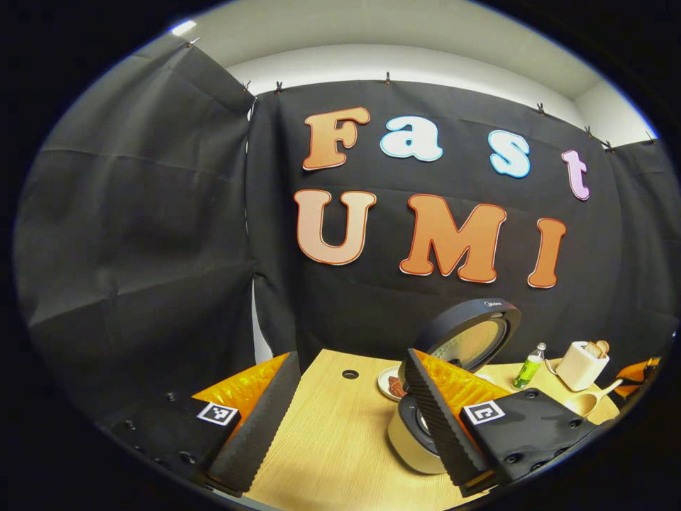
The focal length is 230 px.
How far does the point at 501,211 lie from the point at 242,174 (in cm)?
106.3

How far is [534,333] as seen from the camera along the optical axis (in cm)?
62.6

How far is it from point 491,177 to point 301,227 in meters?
0.77

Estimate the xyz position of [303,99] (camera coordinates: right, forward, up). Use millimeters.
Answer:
(-183, 822, 831)

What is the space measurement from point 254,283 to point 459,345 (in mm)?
886

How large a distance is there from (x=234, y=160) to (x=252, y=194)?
7.72 inches

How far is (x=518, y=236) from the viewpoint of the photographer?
0.64 metres

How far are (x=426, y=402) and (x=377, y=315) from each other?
0.77 m

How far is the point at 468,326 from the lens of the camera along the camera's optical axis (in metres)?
0.27

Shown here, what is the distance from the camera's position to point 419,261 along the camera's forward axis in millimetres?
744

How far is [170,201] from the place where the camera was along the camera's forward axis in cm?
53.1

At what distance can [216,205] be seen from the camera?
74.2 centimetres

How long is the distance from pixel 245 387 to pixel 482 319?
312 millimetres

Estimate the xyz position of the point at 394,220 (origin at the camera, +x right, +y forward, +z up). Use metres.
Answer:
(0.186, 0.757, 0.138)

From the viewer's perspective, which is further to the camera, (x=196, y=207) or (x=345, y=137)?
(x=345, y=137)

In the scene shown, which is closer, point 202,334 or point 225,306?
point 202,334

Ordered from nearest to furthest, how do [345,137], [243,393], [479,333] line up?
[243,393] → [479,333] → [345,137]

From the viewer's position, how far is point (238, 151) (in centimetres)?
83.9

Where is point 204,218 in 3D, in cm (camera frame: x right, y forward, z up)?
(-47.9, 68.9, 15.0)

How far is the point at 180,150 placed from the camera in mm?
527

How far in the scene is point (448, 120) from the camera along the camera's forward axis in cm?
67.4

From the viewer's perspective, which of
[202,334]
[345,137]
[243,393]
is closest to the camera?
[243,393]

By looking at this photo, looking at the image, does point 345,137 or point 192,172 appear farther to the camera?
point 345,137
